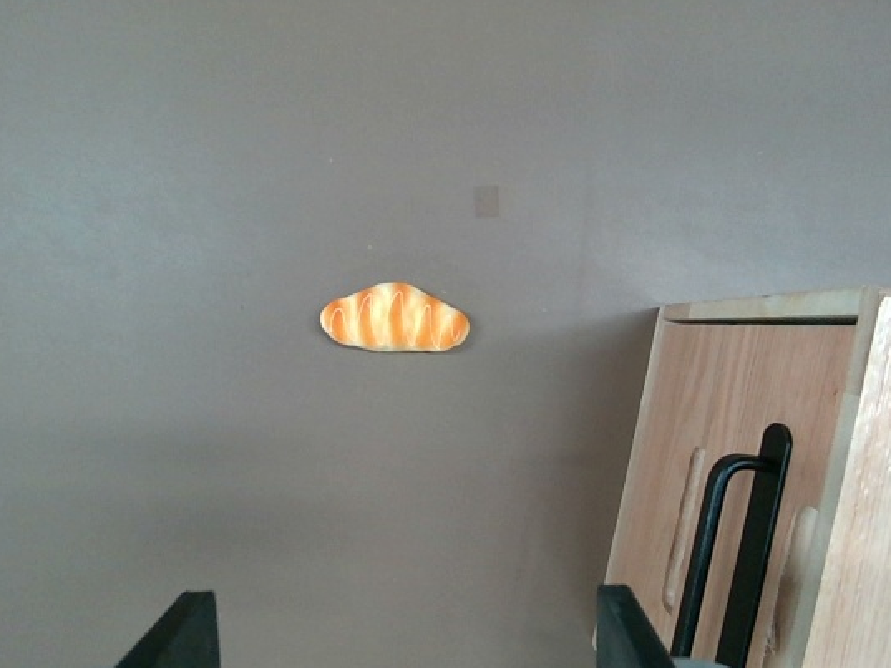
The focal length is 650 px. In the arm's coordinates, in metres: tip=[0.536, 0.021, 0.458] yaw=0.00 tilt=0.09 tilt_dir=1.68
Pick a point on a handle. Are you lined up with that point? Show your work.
Handle: at (769, 464)
Spot straight below the gripper: (441, 382)
Error right in the image ≈ 0.185 m
Error up in the image ≈ -0.019 m
Image right, in the arm's axes = (cos(yaw), sin(yaw)) = (cos(0.00), sin(0.00)) = (1.000, 0.000)
Image up, in the arm's axes = (-sin(yaw), cos(yaw)) = (0.000, 1.000)
Move = error right · image right + error up · image up = 0.185 · (1.000, 0.000) + (-0.019) · (0.000, 1.000) = (0.185, -0.019) m
Target = tip + move = (0.536, 0.021) + (0.185, -0.019) = (0.721, 0.002) m
Distance to move = √(0.185² + (-0.019)²) = 0.186 m
Lined up (within 0.02 m)? 0.186 ≥ 0.02, so no
